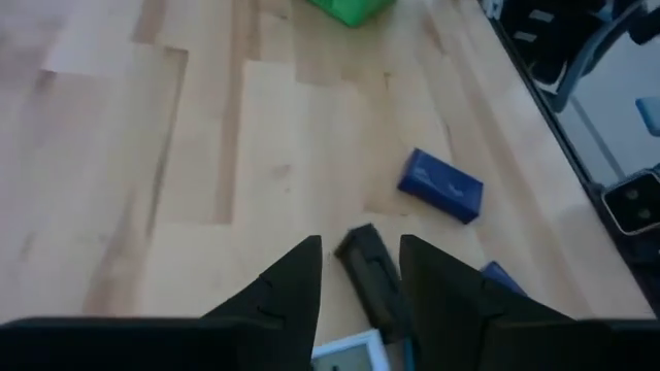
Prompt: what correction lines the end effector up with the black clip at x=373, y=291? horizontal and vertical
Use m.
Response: 0.012 to the right; 0.061 down

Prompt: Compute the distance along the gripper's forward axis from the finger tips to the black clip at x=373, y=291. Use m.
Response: 0.058

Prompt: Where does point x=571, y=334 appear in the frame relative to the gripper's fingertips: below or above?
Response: below

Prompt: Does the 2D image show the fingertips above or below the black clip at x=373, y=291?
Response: above

